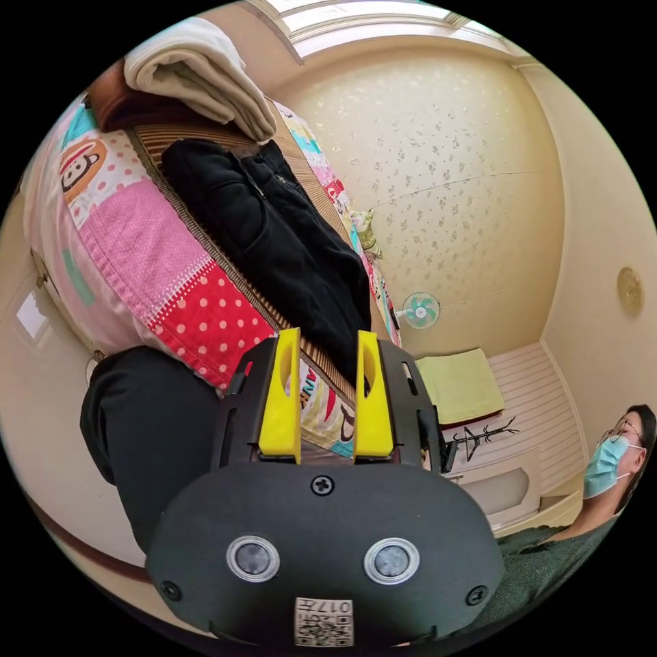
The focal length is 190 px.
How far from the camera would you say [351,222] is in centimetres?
135.0

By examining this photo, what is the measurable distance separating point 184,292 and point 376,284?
160.4cm

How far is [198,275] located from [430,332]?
280.9 cm

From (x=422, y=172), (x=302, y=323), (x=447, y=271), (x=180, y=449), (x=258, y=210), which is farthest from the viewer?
(x=447, y=271)

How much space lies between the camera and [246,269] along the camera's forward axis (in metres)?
0.235

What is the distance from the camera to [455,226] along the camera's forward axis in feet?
5.020

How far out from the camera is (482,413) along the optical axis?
201.3cm

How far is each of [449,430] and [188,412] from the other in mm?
3023

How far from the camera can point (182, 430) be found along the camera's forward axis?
154mm

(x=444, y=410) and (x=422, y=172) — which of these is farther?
(x=444, y=410)

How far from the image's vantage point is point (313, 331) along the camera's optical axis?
0.323m

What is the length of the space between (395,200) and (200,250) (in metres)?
1.896

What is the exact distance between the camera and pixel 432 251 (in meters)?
1.763

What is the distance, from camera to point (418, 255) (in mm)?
1828

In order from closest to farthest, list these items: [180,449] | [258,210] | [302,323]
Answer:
[180,449], [258,210], [302,323]

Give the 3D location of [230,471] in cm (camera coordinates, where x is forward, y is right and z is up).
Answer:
(4.7, -3.1, -4.2)

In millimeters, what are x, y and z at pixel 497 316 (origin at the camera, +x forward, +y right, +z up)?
(2141, 2367, 266)

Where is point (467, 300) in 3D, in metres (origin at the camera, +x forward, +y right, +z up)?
(2.083, 1.746, 0.438)

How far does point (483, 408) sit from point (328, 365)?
281.8 cm

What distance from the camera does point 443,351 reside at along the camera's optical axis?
2720 millimetres

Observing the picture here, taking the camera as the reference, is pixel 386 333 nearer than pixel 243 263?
No

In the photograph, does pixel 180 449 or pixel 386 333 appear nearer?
pixel 180 449

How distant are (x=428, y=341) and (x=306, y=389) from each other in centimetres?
274.8
